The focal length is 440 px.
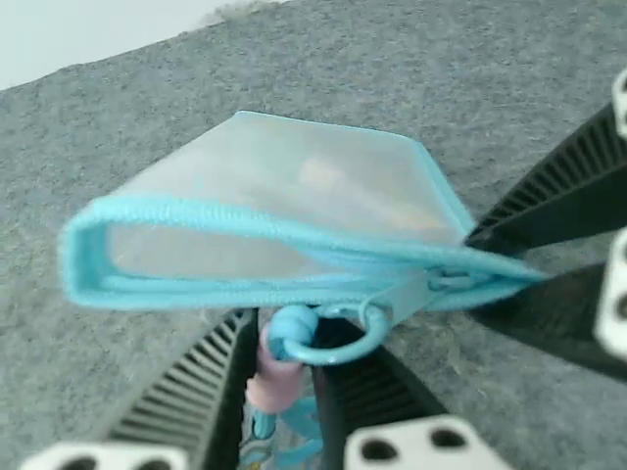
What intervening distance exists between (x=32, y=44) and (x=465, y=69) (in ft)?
1.08

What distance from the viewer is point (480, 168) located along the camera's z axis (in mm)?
247

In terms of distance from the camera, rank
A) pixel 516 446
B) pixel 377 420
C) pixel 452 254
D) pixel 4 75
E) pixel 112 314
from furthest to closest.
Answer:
pixel 4 75 → pixel 112 314 → pixel 516 446 → pixel 452 254 → pixel 377 420

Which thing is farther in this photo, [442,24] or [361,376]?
[442,24]

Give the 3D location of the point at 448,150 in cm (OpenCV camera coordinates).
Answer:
(8.0, -5.1, 26.0)

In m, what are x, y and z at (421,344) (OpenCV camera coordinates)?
(0.051, 0.049, 0.206)

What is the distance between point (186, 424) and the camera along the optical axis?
3.29 inches

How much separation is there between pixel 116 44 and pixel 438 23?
0.26m

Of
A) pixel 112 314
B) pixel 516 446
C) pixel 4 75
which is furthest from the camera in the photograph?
pixel 4 75

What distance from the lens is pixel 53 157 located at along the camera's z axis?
1.060ft

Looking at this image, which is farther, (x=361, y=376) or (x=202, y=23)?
(x=202, y=23)

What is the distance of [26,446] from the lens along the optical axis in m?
0.22

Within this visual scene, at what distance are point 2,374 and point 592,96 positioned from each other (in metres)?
0.37

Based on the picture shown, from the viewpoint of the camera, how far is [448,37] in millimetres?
311

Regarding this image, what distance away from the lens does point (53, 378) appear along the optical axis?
0.763 feet

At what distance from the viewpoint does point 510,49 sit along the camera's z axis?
0.29 metres

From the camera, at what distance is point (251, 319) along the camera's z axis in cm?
11.4

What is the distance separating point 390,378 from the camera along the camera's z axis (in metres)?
0.09

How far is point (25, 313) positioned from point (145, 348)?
0.279ft

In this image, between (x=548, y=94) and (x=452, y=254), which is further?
(x=548, y=94)

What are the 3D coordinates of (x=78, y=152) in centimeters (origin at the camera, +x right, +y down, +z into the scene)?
(-16.8, -6.2, 32.0)

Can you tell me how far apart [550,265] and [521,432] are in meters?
0.08

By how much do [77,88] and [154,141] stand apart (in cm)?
10.2
